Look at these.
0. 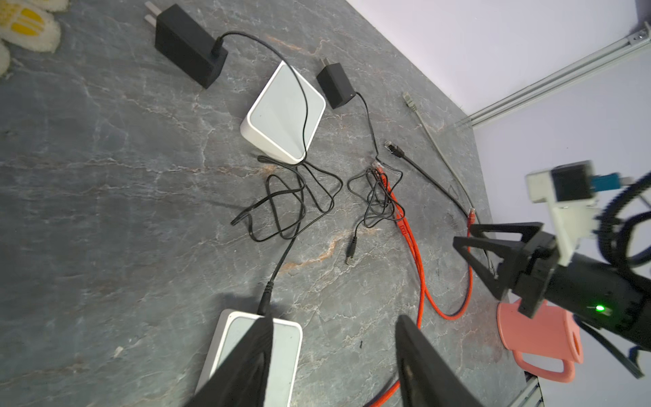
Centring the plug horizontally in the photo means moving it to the right.
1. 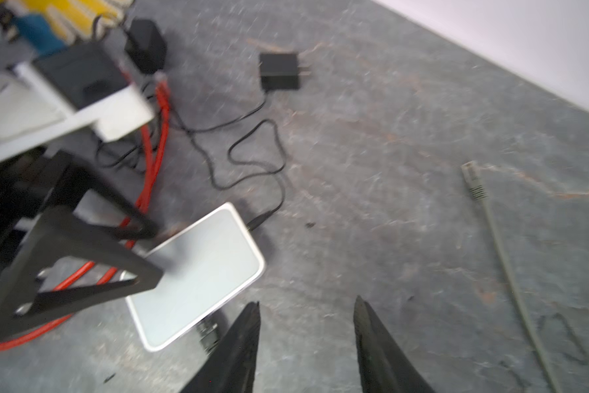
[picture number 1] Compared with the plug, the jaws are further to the right in the image.
